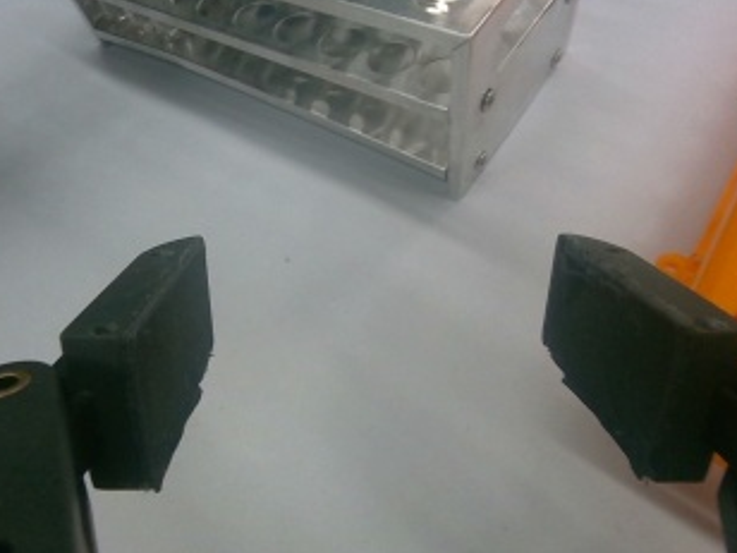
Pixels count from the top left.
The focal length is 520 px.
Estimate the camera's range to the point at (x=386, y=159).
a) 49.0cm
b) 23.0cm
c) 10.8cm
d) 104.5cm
b

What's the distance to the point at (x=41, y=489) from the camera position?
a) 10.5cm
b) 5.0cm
b

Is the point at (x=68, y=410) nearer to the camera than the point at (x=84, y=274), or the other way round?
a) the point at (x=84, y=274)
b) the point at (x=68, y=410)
b

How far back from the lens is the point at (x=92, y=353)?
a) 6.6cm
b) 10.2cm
a

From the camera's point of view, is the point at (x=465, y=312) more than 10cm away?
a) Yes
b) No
a

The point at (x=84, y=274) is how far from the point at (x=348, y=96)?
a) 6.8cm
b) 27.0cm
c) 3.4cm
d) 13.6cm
d

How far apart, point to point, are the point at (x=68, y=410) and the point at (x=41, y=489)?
1.6cm

